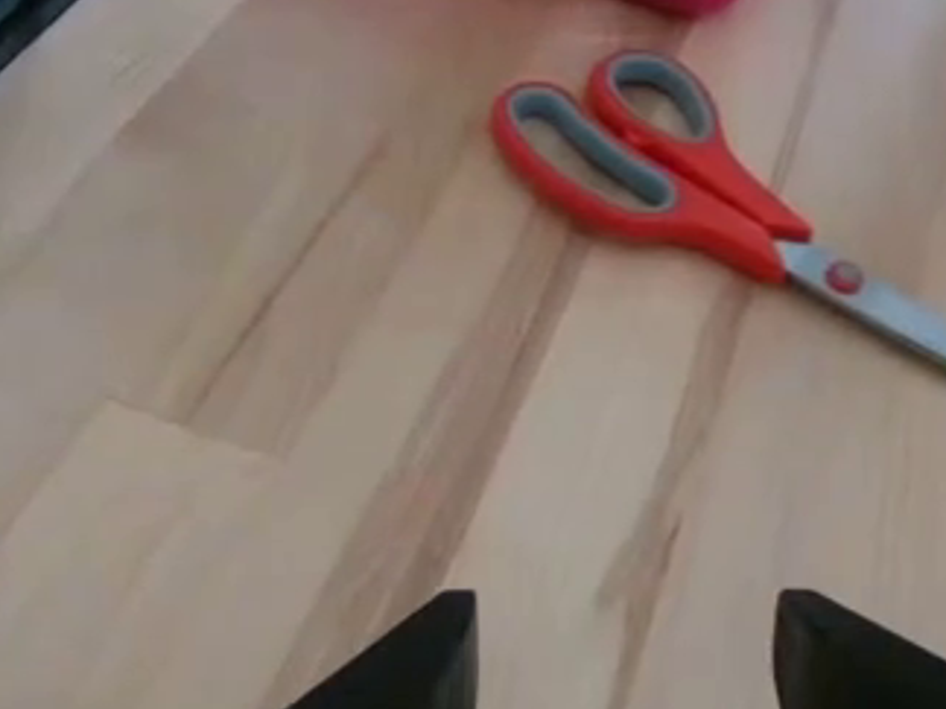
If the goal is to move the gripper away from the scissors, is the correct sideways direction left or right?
left

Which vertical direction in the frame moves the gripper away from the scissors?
down

